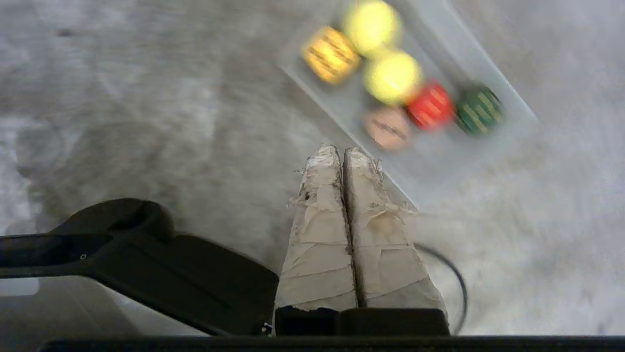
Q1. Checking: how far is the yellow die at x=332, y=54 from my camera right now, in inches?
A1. 14.6 inches

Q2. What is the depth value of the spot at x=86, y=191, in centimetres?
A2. 51.3 centimetres

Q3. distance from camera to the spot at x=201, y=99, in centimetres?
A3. 45.2 centimetres

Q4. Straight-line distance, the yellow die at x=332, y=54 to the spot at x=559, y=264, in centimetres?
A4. 49.9 centimetres

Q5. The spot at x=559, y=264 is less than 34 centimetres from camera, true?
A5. No

